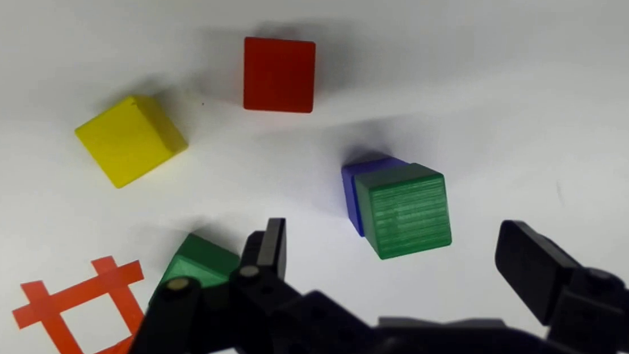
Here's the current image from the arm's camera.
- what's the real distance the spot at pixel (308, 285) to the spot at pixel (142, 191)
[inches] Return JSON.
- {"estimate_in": 6.6}
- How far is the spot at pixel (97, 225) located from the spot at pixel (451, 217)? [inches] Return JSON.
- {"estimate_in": 12.3}
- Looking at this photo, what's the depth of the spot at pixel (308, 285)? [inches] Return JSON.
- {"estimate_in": 14.1}
